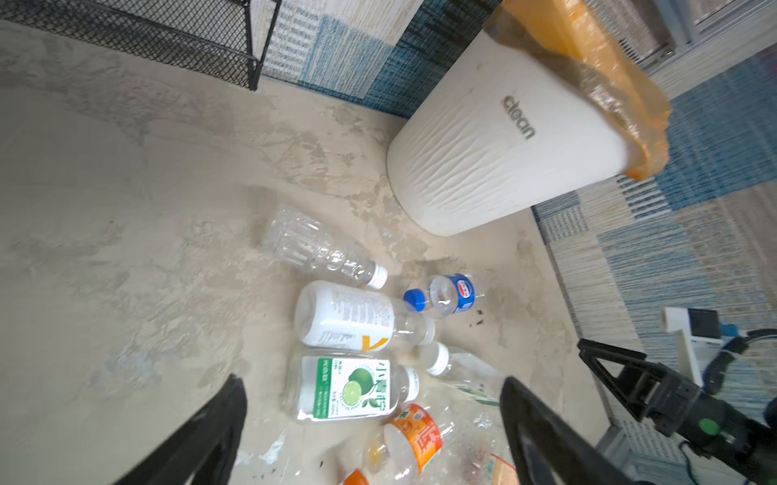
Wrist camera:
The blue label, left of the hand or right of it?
Right.
